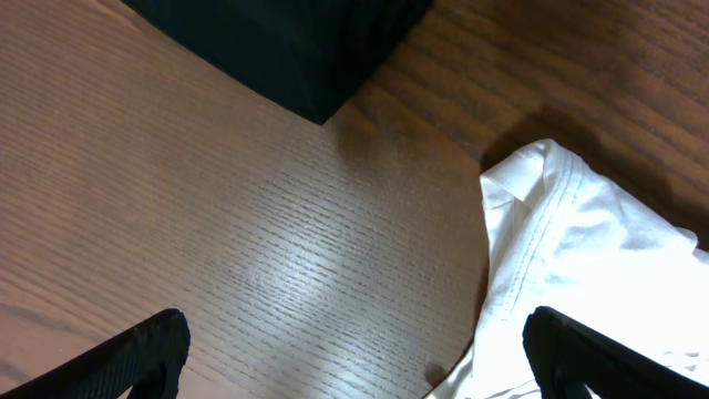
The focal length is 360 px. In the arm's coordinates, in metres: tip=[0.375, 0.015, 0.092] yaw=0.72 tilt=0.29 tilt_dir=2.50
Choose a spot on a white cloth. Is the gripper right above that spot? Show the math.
White cloth: pixel (592, 258)
Spot straight below the gripper: (366, 230)
Gap right in the image ~ 0.107 m
Gap up in the image ~ -0.005 m
Image right, in the arm's axes = (cos(yaw), sin(yaw)) = (cos(0.72), sin(0.72)) = (0.752, 0.659)
Image up, in the arm's axes = (-sin(yaw), cos(yaw)) = (-0.659, 0.752)
Move = gap right * image right + gap up * image up = 0.107 * (0.752, 0.659) + (-0.005) * (-0.659, 0.752) = (0.084, 0.067) m
Goal = tip + move = (0.375, 0.015) + (0.084, 0.067) = (0.459, 0.082) m
Distance to move = sqrt(0.084**2 + 0.067**2) = 0.107 m
Lined up (within 0.02 m)? 0.107 >= 0.02, so no
